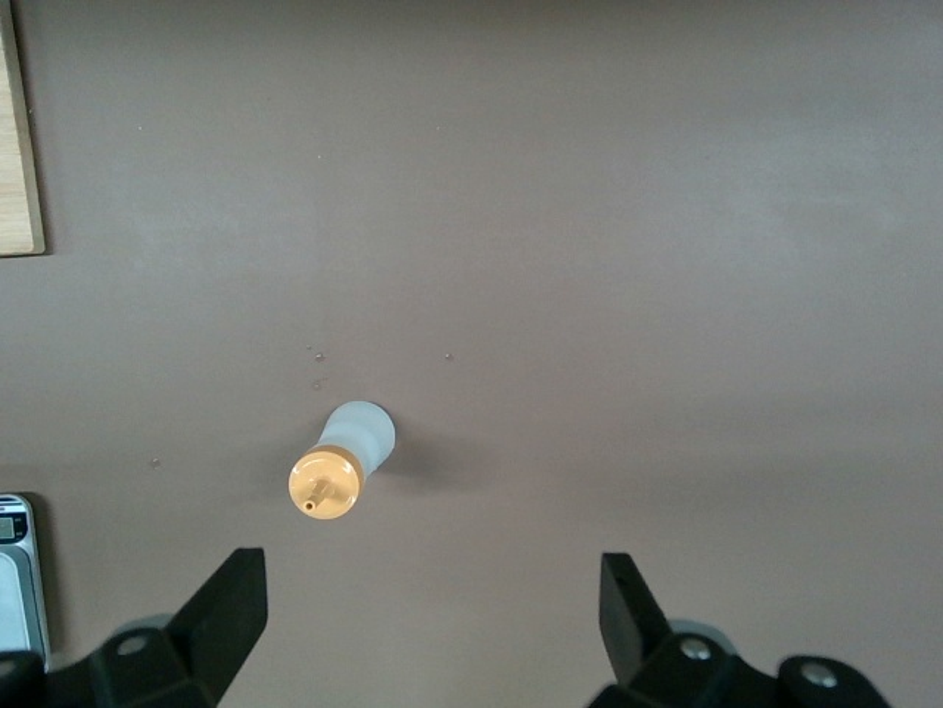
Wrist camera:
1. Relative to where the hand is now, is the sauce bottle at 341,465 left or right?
Left
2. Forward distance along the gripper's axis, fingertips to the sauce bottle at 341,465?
Around 25.6cm
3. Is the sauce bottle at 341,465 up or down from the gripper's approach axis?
Down
